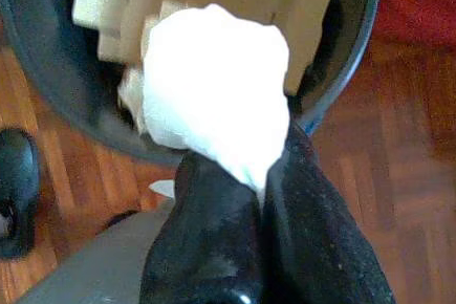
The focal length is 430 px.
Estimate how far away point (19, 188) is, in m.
0.625
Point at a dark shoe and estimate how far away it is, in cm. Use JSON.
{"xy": [13, 175], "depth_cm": 62.2}
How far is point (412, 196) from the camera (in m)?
0.680
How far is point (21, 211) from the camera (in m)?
0.628
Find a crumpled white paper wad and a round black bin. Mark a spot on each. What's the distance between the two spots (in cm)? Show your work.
Crumpled white paper wad: at (213, 91), depth: about 6.7 cm
Round black bin: at (39, 59), depth: about 35.0 cm
Gap across the image: about 18.4 cm
Depth gap = 35.0 - 6.7 = 28.3 cm
Total distance = sqrt(gap across the image^2 + depth gap^2) = sqrt(18.4^2 + 28.3^2) = 33.8 cm
